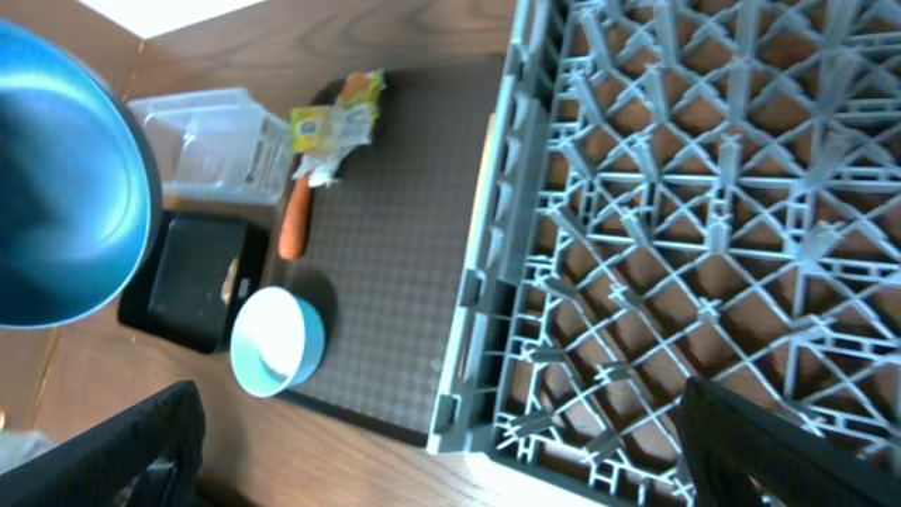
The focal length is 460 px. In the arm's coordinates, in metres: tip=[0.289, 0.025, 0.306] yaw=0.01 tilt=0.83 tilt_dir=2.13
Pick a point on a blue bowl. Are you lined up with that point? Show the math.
Blue bowl: pixel (79, 175)
Spot straight below the gripper: (641, 383)
Gap right in the image: about -0.324 m
Gap up in the image: about 0.139 m
Image right, in the arm's axes = (cos(yaw), sin(yaw)) = (cos(0.01), sin(0.01)) = (1.000, 0.010)
Image up, in the arm's axes = (-sin(yaw), cos(yaw)) = (-0.010, 1.000)
Move = gap right * image right + gap up * image up = -0.324 * (1.000, 0.010) + 0.139 * (-0.010, 1.000) = (-0.325, 0.136) m
New position = tip + move = (0.289, 0.025) + (-0.325, 0.136) = (-0.036, 0.161) m
Distance to move = sqrt((-0.325)^2 + 0.136^2) = 0.352 m
Lined up (within 0.02 m)? 0.352 >= 0.02, so no
